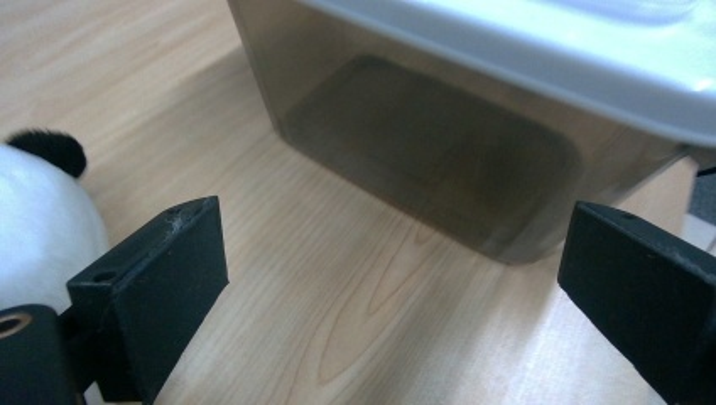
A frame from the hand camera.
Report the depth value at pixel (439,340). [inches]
Approx. 7.1 in.
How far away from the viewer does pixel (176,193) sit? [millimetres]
Approx. 226 mm.
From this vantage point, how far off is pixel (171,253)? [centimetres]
Approx. 6.9 cm.
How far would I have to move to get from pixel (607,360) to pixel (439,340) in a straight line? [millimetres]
Approx. 80 mm.
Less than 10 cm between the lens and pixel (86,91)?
No.
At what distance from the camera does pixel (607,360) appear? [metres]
Approx. 0.174 m.
